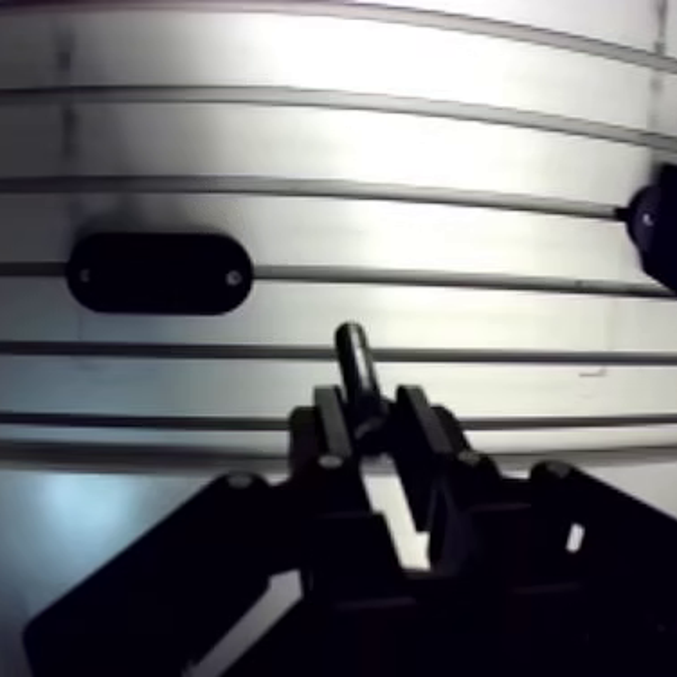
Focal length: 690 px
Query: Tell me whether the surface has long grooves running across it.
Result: Yes, several long grooves run across the surface.
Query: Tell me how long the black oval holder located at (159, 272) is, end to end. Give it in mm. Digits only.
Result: 105
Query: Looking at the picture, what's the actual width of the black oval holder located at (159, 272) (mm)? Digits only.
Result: 45
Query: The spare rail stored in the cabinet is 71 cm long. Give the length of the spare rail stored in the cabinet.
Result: 71 cm
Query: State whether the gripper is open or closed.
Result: Closed on a dark rod
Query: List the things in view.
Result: Gripper, dark rod, black oval block, part of another black object, slotted metal surface
